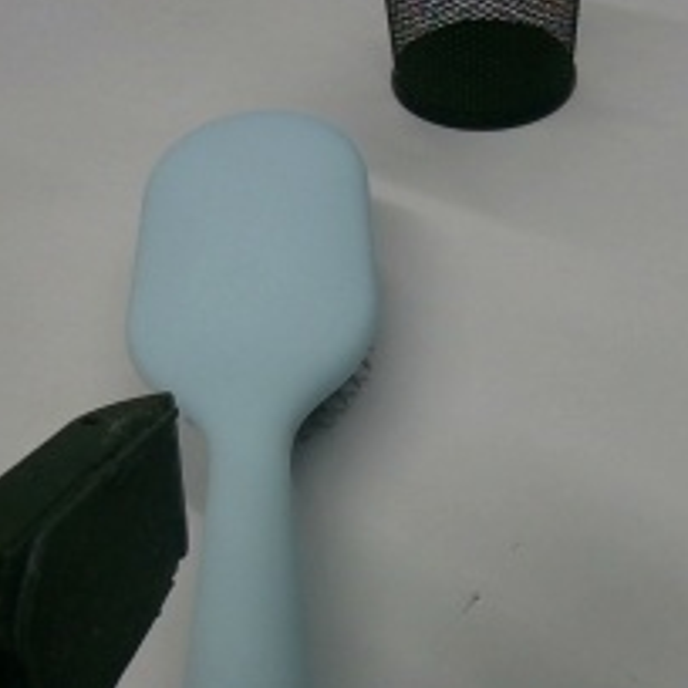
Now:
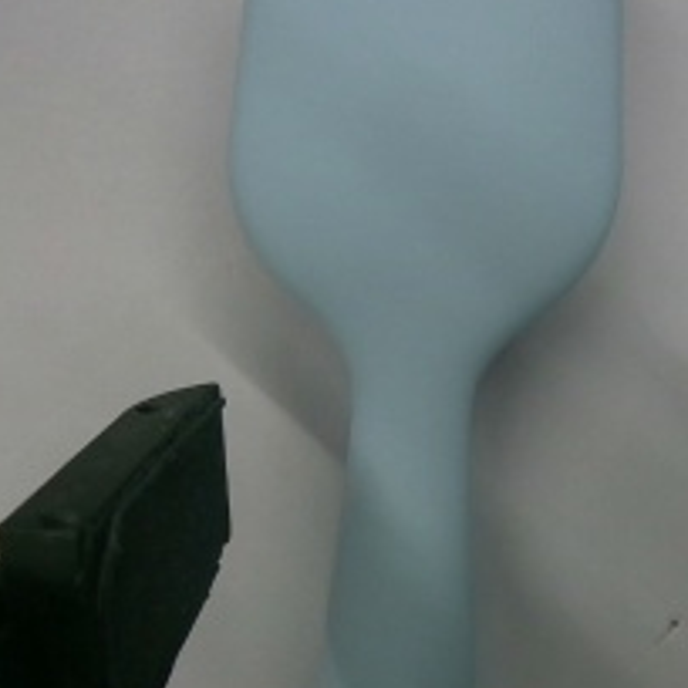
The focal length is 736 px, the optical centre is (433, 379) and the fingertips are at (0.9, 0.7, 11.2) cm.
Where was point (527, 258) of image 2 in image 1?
[318, 350]
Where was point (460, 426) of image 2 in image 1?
[281, 466]
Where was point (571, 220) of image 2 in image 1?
[347, 320]
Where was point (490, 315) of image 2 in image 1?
[296, 389]
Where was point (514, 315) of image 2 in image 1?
[315, 385]
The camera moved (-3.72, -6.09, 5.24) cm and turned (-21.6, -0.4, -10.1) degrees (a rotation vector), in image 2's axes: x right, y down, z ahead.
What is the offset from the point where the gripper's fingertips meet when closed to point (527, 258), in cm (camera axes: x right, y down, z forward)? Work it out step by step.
In image 1: (318, 350)
Lens distortion: small
Corrected for the turn = (318, 350) rotated by (21.6, 0.4, 10.1) degrees = (346, 33)
Disparity in y = 33 - 258 = -225 px
Pixels from centre = 33 - 379 = -346 px
Depth = (focal length * move down - pixels from centre * move ahead) / disparity = (736 * (-6.09) - (-346) * 5.24) / (-225) = (-4482.24 - (-1813.04)) / (-225) = -2669.2 / (-225) = 11.9 cm
Right of the camera = (x - centre x) * depth / focal length = (527 - 433) * 11.9 / 736 = 1.5 cm
Down from the camera = (y - centre y) * depth / focal length = (258 - 379) * 11.9 / 736 = -2.0 cm
From the fingertips = (right, down, depth) - fingertips = (1.5, -2.0, 11.9) - (0.9, 0.7, 11.2) = (0.6, -2.7, 0.7) cm
Between the fingers? no
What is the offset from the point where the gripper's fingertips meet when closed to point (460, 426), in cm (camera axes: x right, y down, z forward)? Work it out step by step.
In image 1: (281, 466)
Lens distortion: small
Corrected for the turn = (281, 466) rotated by (21.6, 0.4, 10.1) degrees = (293, 156)
Disparity in y = 156 - 426 = -270 px
Pixels from centre = 156 - 379 = -223 px
Depth = (focal length * move down - pixels from centre * move ahead) / disparity = (736 * (-6.09) - (-223) * 5.24) / (-270) = (-4482.24 - (-1168.52)) / (-270) = -3313.72 / (-270) = 12.3 cm
Right of the camera = (x - centre x) * depth / focal length = (460 - 433) * 12.3 / 736 = 0.5 cm
Down from the camera = (y - centre y) * depth / focal length = (426 - 379) * 12.3 / 736 = 0.8 cm
From the fingertips = (right, down, depth) - fingertips = (0.5, 0.8, 12.3) - (0.9, 0.7, 11.2) = (-0.4, 0.1, 1.1) cm
Between the fingers? maybe
